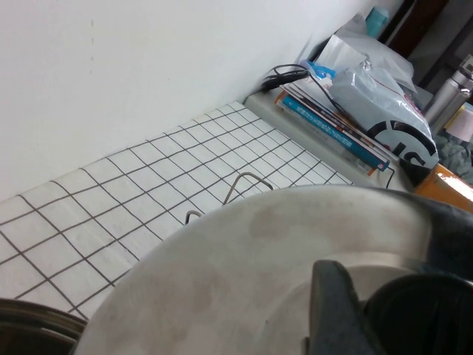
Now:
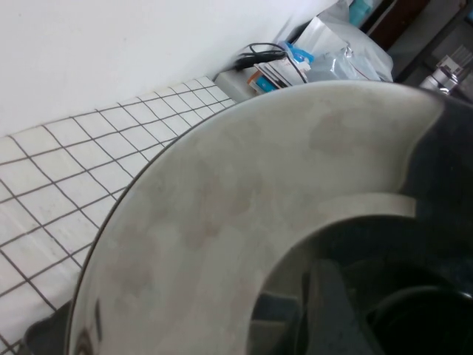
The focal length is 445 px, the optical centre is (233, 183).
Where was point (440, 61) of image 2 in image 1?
[463, 61]
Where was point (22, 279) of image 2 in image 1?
[107, 283]
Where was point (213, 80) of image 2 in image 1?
[243, 103]
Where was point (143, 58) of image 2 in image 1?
[183, 92]
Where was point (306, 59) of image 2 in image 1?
[328, 75]
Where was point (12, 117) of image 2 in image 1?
[85, 153]
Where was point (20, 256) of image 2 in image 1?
[103, 264]
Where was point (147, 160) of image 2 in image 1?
[194, 180]
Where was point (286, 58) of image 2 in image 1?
[309, 76]
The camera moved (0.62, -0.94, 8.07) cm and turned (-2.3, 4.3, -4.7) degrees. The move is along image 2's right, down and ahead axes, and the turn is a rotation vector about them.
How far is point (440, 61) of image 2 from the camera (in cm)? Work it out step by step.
In image 1: (463, 61)
Lens distortion: small
Without the rotation = (463, 61) rotated by (2.3, -4.3, 4.7) degrees = (434, 64)
Parallax in x = 434 - 440 = -6 px, too small to triangulate
Estimated depth ≈ 236.4 cm
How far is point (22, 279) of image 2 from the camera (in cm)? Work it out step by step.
In image 1: (107, 283)
Lens distortion: small
Without the rotation = (107, 283) rotated by (2.3, -4.3, 4.7) degrees = (64, 254)
Parallax in x = 64 - 22 = 42 px
Pixels from centre = 64 - 233 = -169 px
Depth = (focal length · move right - pixels from centre · move ahead) / parallax = (445 · 0.62 - (-169) · 8.07) / 42 = (275.9 - (-1363.83)) / 42 = 1639.73 / 42 = 39.0 cm
